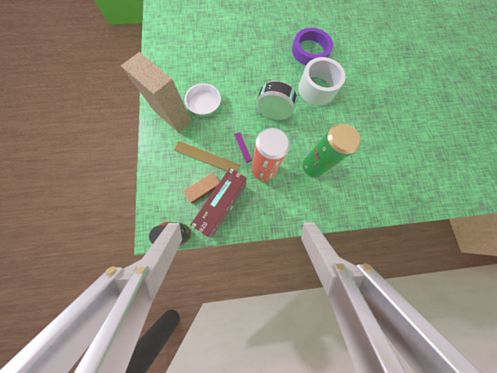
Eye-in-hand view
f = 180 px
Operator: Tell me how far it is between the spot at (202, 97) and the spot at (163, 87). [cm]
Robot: 14.6
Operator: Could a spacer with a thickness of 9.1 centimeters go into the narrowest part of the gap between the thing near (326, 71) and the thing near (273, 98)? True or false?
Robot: False
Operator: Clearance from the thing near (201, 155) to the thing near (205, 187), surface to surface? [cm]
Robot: 1.8
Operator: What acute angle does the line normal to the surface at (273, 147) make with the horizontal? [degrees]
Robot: 90
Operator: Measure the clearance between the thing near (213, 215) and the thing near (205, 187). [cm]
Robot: 0.9
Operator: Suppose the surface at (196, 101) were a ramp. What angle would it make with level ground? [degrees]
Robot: 0
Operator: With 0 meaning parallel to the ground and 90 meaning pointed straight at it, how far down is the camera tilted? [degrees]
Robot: 76
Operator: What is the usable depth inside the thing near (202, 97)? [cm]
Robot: 1.5
